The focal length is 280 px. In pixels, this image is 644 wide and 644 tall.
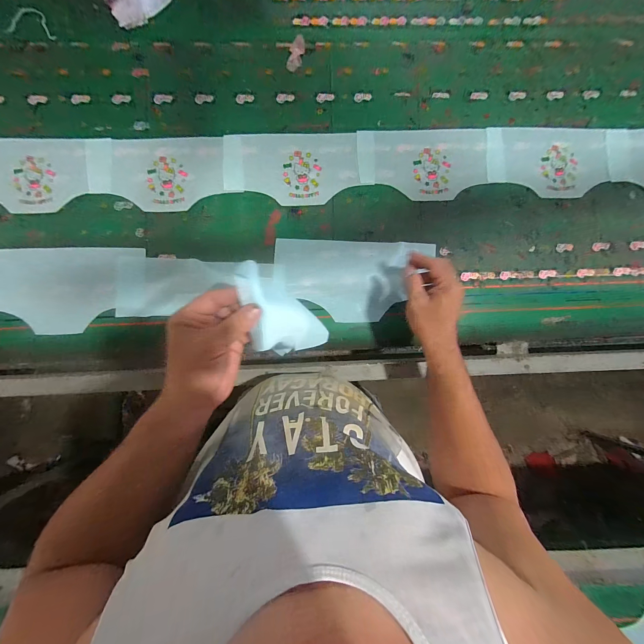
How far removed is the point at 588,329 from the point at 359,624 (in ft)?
2.641

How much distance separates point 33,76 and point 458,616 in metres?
0.988

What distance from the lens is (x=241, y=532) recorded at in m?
0.220

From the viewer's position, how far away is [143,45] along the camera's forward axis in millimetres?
532

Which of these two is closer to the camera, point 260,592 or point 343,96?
point 260,592

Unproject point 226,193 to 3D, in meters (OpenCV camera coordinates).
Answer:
(-0.180, -0.243, 0.522)

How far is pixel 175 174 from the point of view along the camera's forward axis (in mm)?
519

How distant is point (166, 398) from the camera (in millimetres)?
281

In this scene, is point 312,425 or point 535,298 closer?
point 312,425

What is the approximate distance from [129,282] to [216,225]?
0.629 ft

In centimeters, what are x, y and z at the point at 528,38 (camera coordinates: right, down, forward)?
(41.4, -56.8, 55.5)

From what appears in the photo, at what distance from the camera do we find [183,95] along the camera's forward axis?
0.532m

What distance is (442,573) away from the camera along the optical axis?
198 mm

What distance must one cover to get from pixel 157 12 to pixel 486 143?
0.687 meters

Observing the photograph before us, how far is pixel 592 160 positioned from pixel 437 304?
0.499 meters

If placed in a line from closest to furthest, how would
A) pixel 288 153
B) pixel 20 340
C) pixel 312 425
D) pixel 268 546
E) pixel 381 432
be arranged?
pixel 268 546, pixel 312 425, pixel 381 432, pixel 288 153, pixel 20 340

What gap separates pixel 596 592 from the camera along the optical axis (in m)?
0.554

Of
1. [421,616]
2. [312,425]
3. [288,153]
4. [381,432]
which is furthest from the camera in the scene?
[288,153]

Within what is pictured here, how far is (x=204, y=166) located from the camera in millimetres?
518

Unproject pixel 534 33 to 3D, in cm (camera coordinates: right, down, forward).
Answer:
(42.5, -57.8, 55.5)

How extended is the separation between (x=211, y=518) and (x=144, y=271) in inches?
17.77

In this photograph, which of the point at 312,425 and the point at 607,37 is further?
the point at 607,37

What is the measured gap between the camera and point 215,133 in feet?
1.748
